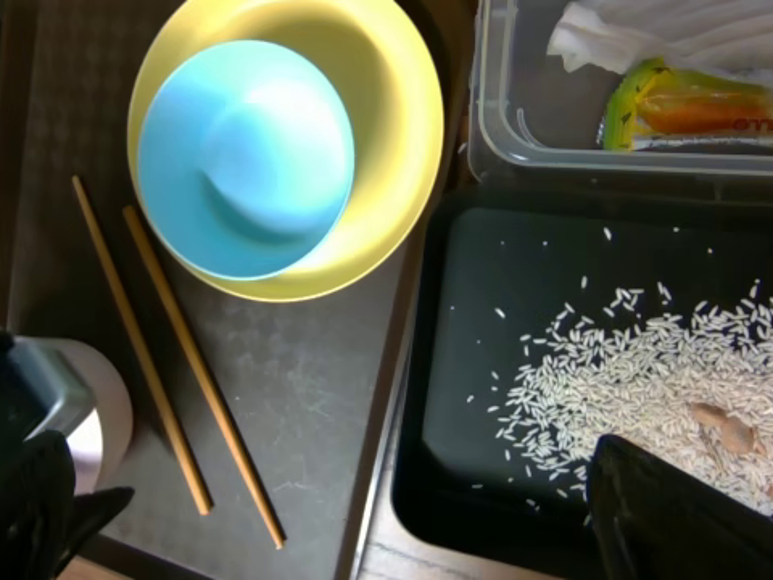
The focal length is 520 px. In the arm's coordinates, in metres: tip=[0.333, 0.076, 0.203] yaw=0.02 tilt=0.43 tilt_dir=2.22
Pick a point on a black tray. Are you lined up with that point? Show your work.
Black tray: pixel (491, 268)
Where the gripper would land: (418, 322)
Gap right in the picture ≈ 0.038 m
Gap up in the picture ≈ 0.030 m
Picture right, in the arm's axes = (cos(yaw), sin(yaw)) = (cos(0.02), sin(0.02)) = (1.000, 0.020)
Picture up, in the arm's axes = (-sin(yaw), cos(yaw)) = (-0.020, 1.000)
Move = gap right * picture right + gap up * picture up = 0.038 * (1.000, 0.020) + 0.030 * (-0.020, 1.000) = (0.037, 0.031) m
New position = tip + move = (0.333, 0.076) + (0.037, 0.031) = (0.370, 0.107) m
Distance to move = sqrt(0.037^2 + 0.031^2) = 0.048 m
Lined up (within 0.02 m)? 0.048 >= 0.02, so no
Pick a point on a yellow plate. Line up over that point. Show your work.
Yellow plate: pixel (355, 34)
Where the gripper would land: (418, 322)
Gap right in the picture ≈ -0.039 m
Gap up in the picture ≈ 0.157 m
Picture right, in the arm's axes = (cos(yaw), sin(yaw)) = (cos(0.02), sin(0.02)) = (1.000, 0.020)
Picture up, in the arm's axes = (-sin(yaw), cos(yaw)) = (-0.020, 1.000)
Move = gap right * picture right + gap up * picture up = -0.039 * (1.000, 0.020) + 0.157 * (-0.020, 1.000) = (-0.042, 0.156) m
New position = tip + move = (0.333, 0.076) + (-0.042, 0.156) = (0.291, 0.232) m
Distance to move = sqrt((-0.042)^2 + 0.156^2) = 0.162 m
Lined up before moving (within 0.02 m)? 0.162 >= 0.02, so no
